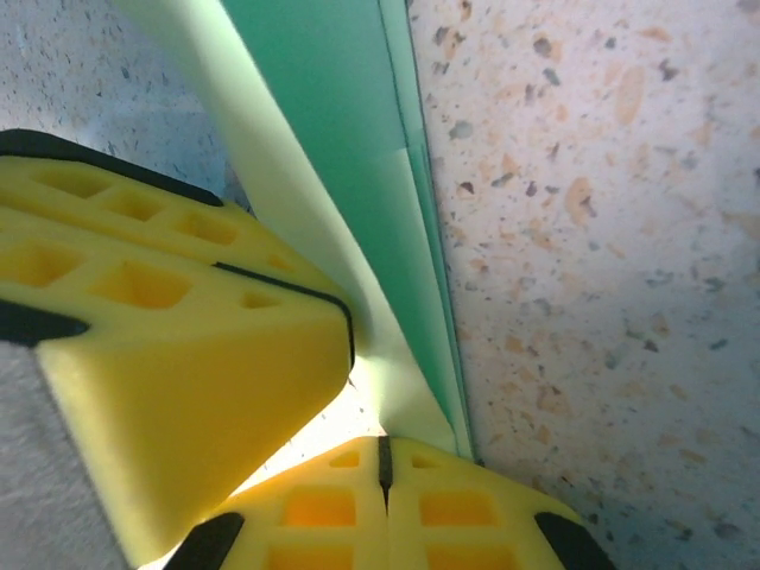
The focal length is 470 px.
Compute the x-y correction (tool frame, no approach) needed to point the gripper at the paper located at (354, 147).
0.6 cm left, then 6.0 cm up
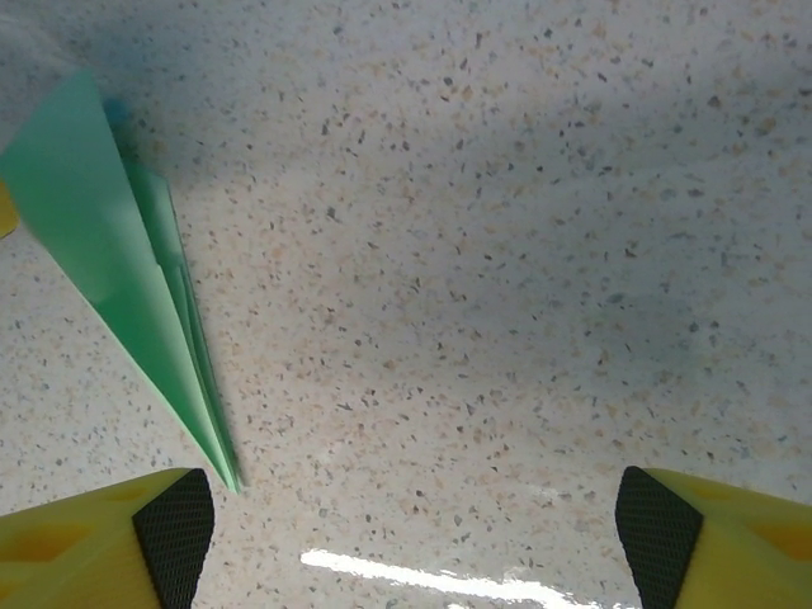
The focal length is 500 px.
Compute the x-y correction (tool frame, no approach) needed to point the gripper at the green paper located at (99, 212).
13.6 cm left, then 1.5 cm up
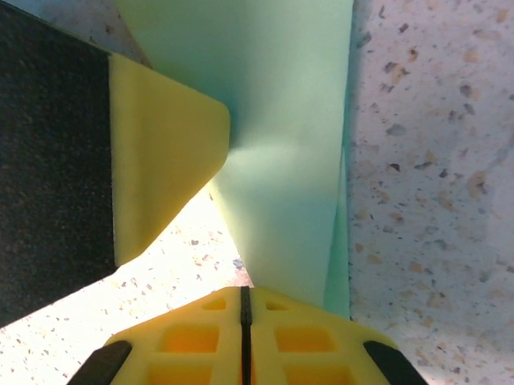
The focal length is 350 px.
Compute the x-y correction (tool frame, no approach) needed to point the gripper at the green paper located at (250, 33).
0.1 cm right, then 6.7 cm up
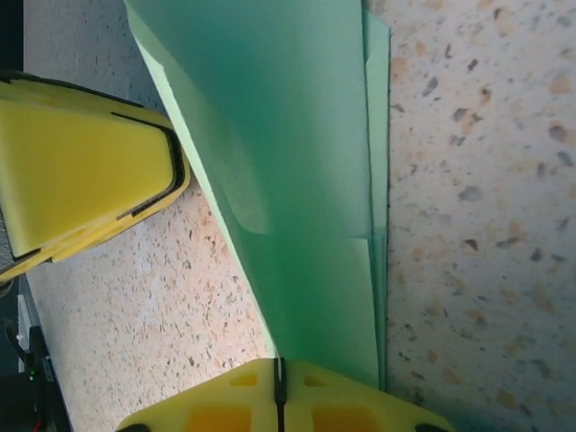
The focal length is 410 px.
Compute the x-y correction (tool frame, no approach) needed to point the gripper at the green paper located at (254, 58).
0.6 cm left, then 6.6 cm up
